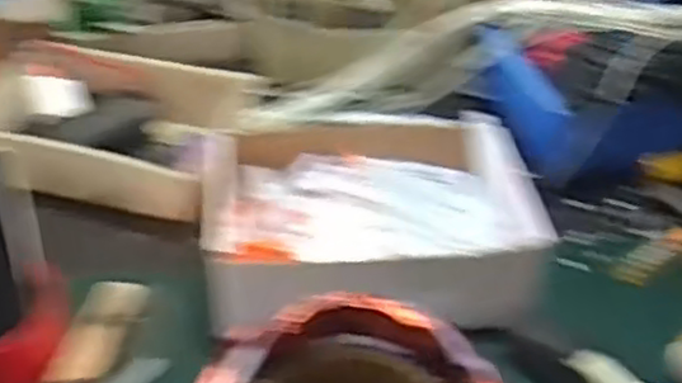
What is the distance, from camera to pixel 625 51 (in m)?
0.818

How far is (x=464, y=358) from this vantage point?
428 millimetres

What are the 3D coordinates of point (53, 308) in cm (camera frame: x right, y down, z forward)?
(-20.0, 8.2, 63.1)

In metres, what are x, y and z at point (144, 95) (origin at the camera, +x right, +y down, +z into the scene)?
(-0.196, -0.095, 0.898)

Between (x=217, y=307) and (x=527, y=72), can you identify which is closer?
(x=217, y=307)

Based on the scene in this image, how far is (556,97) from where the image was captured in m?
0.812

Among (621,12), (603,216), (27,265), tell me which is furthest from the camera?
(621,12)

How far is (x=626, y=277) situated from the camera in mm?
759

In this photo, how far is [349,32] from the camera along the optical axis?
96.7cm

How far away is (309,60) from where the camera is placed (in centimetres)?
99.5

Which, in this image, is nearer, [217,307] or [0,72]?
[217,307]

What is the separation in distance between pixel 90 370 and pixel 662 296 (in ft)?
1.501

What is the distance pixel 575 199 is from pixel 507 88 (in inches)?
5.17

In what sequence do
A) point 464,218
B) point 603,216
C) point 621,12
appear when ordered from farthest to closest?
point 621,12 → point 603,216 → point 464,218

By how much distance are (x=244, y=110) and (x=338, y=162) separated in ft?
0.513

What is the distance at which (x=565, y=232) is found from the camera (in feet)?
2.680

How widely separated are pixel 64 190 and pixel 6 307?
7.75 inches

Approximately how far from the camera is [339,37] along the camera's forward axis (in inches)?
38.30

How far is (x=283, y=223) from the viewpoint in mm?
709

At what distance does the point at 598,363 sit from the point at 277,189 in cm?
29.1

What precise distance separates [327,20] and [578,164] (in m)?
0.322

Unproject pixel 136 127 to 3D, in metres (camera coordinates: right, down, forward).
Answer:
(-0.196, -0.061, 0.864)
